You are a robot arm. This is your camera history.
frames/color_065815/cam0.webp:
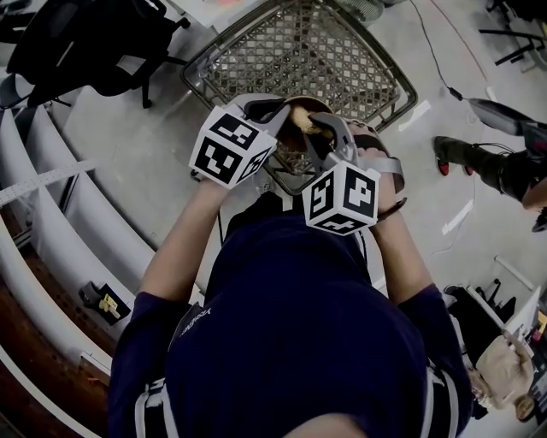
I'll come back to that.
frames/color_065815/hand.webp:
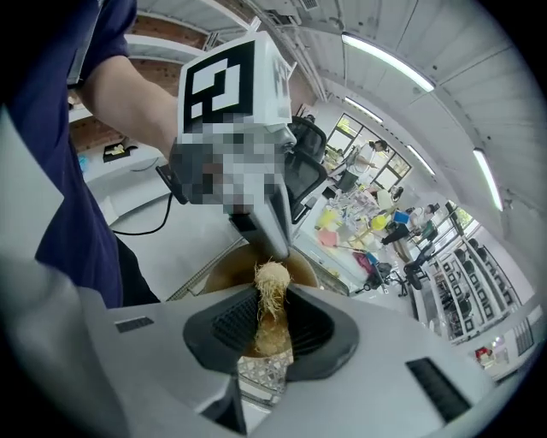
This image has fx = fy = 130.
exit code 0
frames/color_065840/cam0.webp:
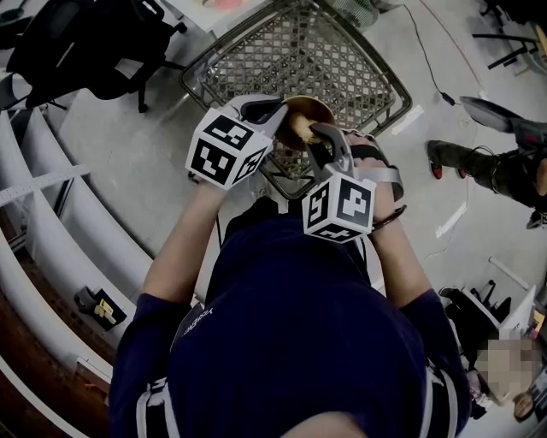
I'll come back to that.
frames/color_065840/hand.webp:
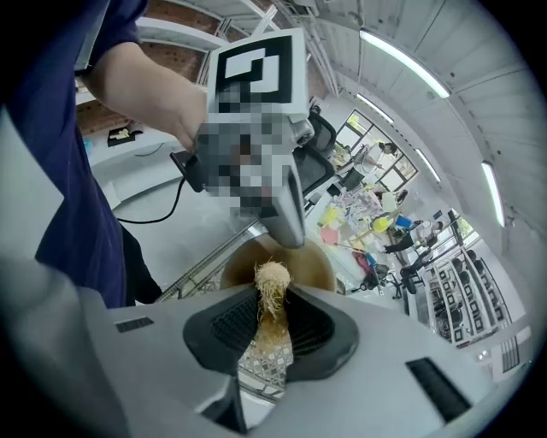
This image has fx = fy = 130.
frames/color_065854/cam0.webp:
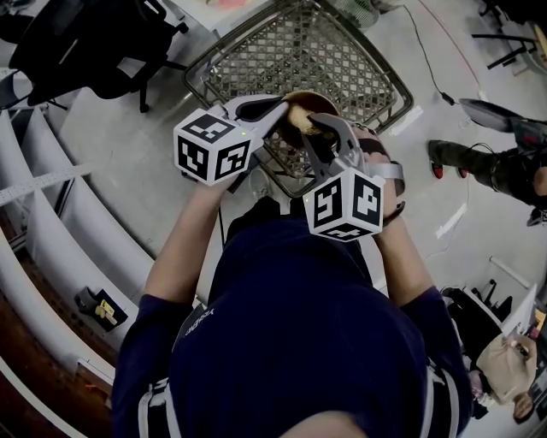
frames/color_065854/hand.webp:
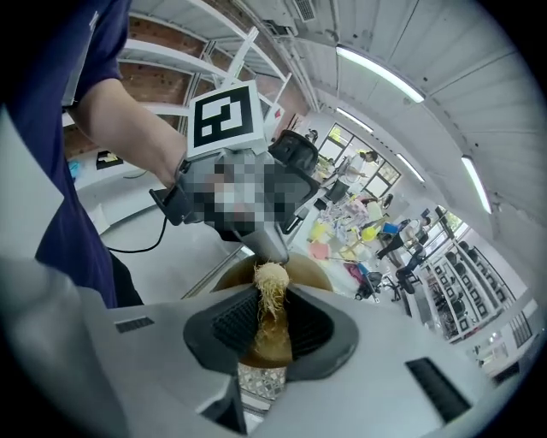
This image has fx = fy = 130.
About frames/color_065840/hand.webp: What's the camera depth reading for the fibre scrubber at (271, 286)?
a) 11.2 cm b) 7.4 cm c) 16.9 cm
b
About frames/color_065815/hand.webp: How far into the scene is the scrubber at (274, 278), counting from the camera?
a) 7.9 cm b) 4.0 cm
a
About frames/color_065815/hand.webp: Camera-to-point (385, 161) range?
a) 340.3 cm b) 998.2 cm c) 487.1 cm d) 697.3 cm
a
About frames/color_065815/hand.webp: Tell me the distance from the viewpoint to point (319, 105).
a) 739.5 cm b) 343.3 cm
b
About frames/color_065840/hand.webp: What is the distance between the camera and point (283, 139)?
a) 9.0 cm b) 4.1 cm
a
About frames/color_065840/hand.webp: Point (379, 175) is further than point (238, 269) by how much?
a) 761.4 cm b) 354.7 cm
b
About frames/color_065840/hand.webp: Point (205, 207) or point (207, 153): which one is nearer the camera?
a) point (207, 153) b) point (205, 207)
a
